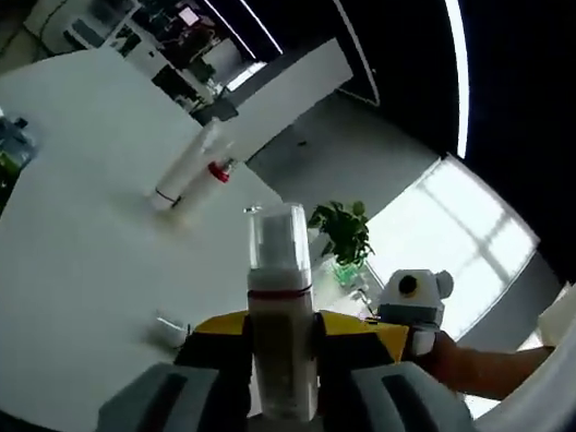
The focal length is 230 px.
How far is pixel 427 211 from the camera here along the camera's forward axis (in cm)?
227.6

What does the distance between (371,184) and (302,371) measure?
2887 millimetres

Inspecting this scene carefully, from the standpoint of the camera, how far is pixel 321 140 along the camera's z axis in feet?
11.137

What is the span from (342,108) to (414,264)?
2726mm

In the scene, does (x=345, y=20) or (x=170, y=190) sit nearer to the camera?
(x=170, y=190)

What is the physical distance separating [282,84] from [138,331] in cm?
298.0

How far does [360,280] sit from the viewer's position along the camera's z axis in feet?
4.130

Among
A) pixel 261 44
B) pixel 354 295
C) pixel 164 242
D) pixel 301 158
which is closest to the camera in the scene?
pixel 164 242

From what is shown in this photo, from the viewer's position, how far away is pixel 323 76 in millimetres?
2708

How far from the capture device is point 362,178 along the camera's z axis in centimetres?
283.7

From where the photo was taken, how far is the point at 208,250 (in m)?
0.420

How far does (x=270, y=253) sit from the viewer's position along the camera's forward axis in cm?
9.5

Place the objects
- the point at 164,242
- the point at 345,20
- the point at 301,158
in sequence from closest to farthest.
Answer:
the point at 164,242 → the point at 345,20 → the point at 301,158

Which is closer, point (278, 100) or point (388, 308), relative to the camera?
point (388, 308)

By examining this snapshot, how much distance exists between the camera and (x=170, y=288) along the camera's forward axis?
271 mm

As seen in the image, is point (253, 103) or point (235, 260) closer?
point (235, 260)

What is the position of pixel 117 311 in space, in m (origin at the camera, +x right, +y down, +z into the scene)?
(-0.177, 0.101, 0.176)

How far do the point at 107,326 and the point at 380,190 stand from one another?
286.6cm

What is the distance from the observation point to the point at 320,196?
3016mm

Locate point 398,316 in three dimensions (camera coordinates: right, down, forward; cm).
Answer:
(12.2, 11.2, 21.5)

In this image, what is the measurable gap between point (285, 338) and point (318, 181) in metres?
3.109

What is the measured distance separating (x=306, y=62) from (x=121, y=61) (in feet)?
8.177

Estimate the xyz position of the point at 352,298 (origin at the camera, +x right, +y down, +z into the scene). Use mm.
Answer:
(371, 473, 1226)
